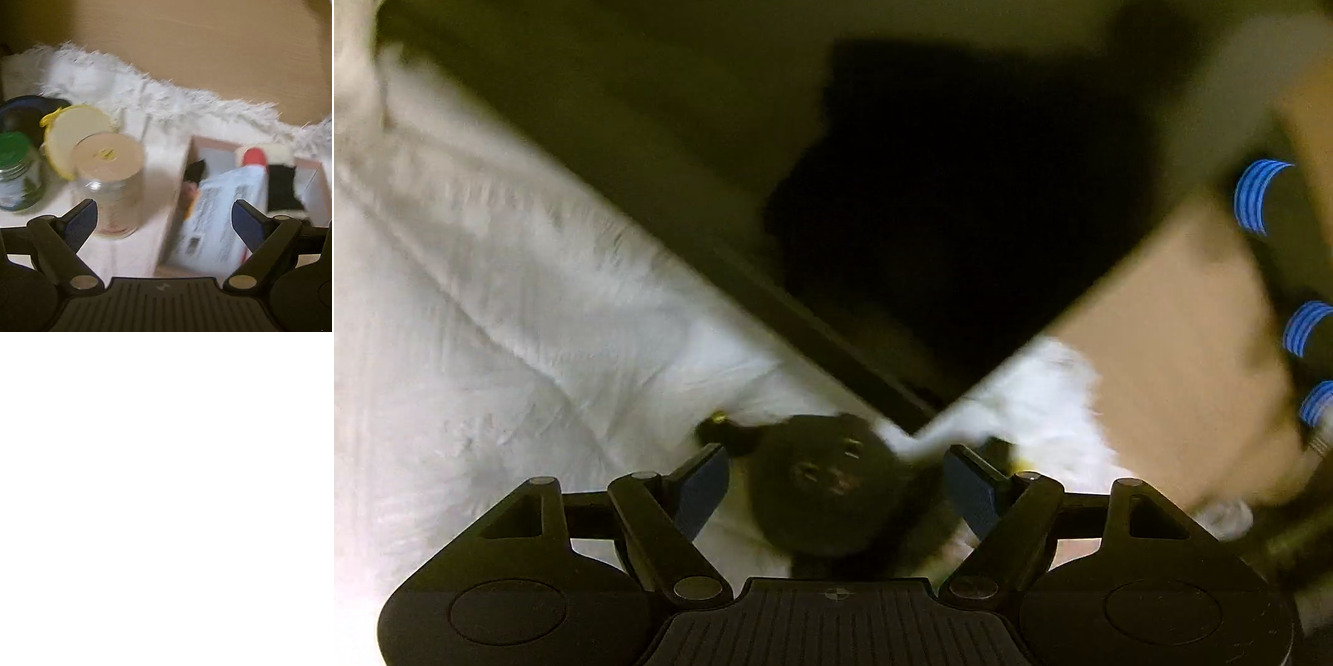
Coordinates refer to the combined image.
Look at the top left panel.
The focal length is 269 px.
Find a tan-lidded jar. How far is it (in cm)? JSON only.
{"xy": [108, 181], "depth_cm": 23.1}
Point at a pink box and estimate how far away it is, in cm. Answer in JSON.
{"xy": [319, 184], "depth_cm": 31.7}
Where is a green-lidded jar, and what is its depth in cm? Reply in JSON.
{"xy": [11, 174], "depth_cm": 25.5}
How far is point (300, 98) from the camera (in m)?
0.37
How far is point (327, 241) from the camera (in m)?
0.07
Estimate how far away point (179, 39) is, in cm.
36.5
